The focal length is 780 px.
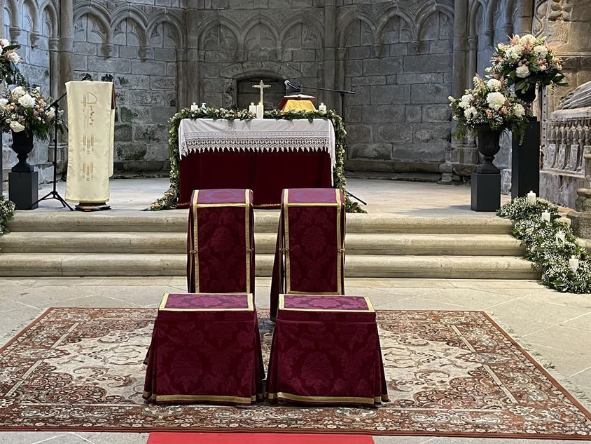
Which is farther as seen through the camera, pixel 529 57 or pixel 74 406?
pixel 529 57

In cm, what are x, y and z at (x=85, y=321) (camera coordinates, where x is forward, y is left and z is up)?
(558, 150, -71)

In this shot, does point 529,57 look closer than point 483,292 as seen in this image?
No

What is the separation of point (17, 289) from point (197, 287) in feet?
8.89

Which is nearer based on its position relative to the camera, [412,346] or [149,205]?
[412,346]

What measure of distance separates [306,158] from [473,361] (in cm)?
392

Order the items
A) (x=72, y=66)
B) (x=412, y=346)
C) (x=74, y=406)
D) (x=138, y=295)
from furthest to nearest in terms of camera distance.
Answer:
(x=72, y=66) → (x=138, y=295) → (x=412, y=346) → (x=74, y=406)

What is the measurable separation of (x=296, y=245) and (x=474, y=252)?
11.8 ft

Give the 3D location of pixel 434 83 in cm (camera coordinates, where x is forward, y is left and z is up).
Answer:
(1410, -248, 249)

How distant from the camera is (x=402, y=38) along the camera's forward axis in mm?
14456

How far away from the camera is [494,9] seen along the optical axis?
40.5 ft

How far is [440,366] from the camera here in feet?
15.7

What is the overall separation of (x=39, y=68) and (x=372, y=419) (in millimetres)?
10526

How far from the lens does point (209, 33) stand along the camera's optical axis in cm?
1528

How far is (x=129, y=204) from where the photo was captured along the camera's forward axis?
9.75 metres

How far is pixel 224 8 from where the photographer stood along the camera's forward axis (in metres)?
15.1

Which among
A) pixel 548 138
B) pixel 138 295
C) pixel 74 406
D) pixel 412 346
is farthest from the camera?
pixel 548 138

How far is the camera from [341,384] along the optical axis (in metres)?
4.01

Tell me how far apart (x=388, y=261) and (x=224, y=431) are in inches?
156

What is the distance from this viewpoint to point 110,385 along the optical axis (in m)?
4.29

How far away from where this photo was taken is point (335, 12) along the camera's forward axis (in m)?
15.0

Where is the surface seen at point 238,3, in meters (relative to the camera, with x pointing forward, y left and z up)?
(15.13, 1.12, 4.31)

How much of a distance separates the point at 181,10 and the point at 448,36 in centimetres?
518
